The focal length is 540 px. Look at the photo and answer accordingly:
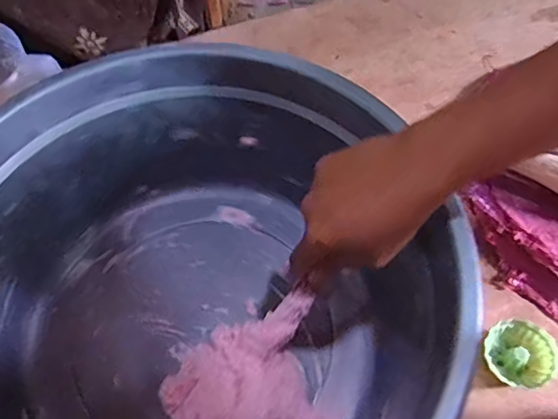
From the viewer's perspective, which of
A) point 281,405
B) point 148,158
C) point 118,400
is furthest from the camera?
point 148,158

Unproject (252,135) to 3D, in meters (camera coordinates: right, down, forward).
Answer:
(-0.027, -0.074, 0.540)

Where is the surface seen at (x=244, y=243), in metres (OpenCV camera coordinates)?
(-0.037, 0.036, 0.581)

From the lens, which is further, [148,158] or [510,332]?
[148,158]

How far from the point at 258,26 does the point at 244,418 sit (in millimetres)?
539

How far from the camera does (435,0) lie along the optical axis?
2.484 ft

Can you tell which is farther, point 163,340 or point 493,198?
point 493,198

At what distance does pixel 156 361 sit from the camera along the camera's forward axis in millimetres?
514

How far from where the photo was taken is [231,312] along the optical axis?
0.53 m

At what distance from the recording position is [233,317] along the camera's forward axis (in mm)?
531

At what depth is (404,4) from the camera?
29.75 inches

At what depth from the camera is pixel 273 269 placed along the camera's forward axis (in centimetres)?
56.1

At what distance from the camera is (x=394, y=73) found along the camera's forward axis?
27.06 inches

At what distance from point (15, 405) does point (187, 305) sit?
173 millimetres

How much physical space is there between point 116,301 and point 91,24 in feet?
1.19

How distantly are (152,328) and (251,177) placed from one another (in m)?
0.19

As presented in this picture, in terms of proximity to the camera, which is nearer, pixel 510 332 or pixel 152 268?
pixel 510 332

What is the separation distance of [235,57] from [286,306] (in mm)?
219

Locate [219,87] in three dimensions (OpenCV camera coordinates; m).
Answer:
(-0.056, -0.113, 0.502)

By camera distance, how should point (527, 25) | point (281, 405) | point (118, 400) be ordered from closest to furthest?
point (281, 405) < point (118, 400) < point (527, 25)

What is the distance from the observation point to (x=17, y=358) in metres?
0.49

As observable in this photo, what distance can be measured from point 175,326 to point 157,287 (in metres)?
0.05

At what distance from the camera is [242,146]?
0.55m
